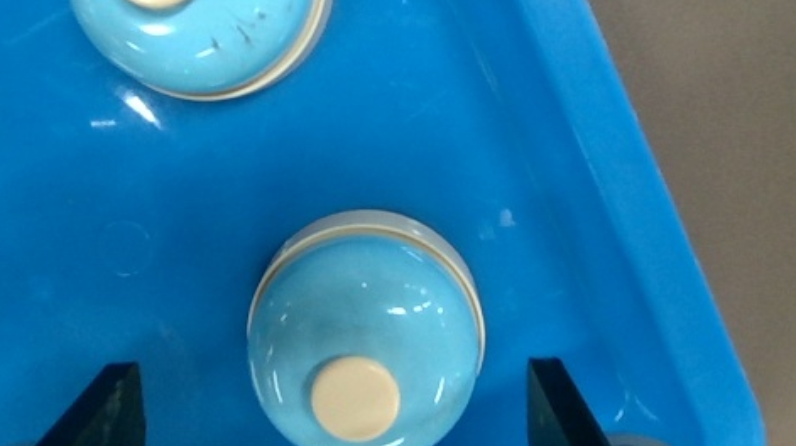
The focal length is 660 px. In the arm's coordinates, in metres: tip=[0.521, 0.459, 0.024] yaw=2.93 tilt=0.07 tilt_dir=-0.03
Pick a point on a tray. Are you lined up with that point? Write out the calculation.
Tray: pixel (44, 220)
Spot straight below the gripper: (334, 372)
Error right in the picture ≈ -0.087 m
Error up in the picture ≈ 0.033 m
Picture right, in the arm's axes = (cos(yaw), sin(yaw)) = (cos(2.93), sin(2.93)) = (-0.978, 0.210)
Picture up, in the arm's axes = (-sin(yaw), cos(yaw)) = (-0.210, -0.978)
Move = error right × picture right + error up × picture up = -0.087 × (-0.978, 0.210) + 0.033 × (-0.210, -0.978) = (0.078, -0.051) m
Goal = tip + move = (0.521, 0.459) + (0.078, -0.051) = (0.599, 0.408) m
Distance to move = √(0.078² + (-0.051)²) = 0.093 m
Lined up (within 0.02 m)? 0.093 ≥ 0.02, so no
